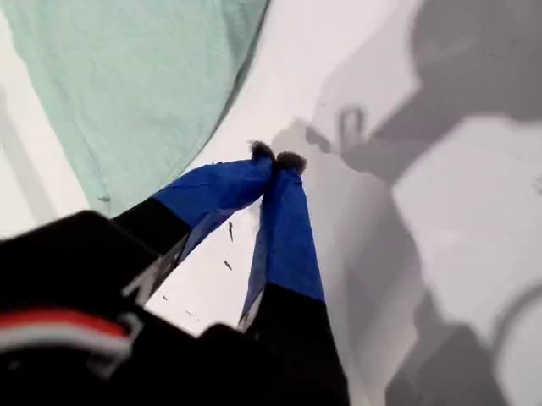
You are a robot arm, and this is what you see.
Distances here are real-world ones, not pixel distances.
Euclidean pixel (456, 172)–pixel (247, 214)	96 millimetres
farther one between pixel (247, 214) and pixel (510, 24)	pixel (247, 214)
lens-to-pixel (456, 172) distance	137 millimetres
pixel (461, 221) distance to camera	139 millimetres
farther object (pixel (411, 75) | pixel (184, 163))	pixel (184, 163)
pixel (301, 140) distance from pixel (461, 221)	67 millimetres
